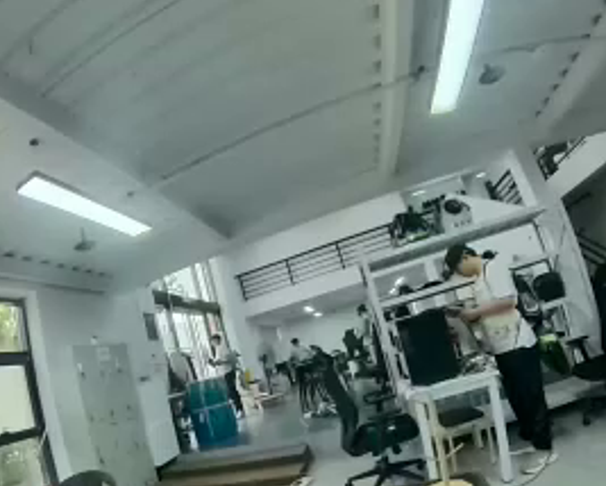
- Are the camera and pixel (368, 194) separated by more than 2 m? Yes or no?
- yes
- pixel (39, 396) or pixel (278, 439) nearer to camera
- pixel (39, 396)
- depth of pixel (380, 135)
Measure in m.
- ~3.18 m
